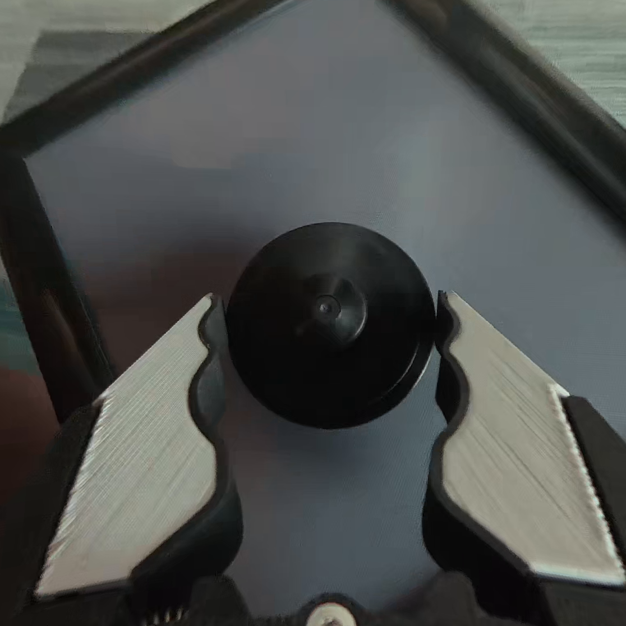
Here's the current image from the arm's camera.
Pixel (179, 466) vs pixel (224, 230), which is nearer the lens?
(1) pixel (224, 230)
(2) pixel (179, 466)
2
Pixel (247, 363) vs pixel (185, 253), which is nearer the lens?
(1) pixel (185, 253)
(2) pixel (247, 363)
2
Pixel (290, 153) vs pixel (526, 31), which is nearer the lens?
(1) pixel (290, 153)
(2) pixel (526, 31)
1
